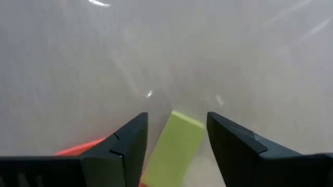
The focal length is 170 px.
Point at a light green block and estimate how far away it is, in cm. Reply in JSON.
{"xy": [176, 148], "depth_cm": 13.8}
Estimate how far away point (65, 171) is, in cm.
3.5
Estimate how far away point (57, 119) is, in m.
0.150
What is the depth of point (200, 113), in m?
0.143
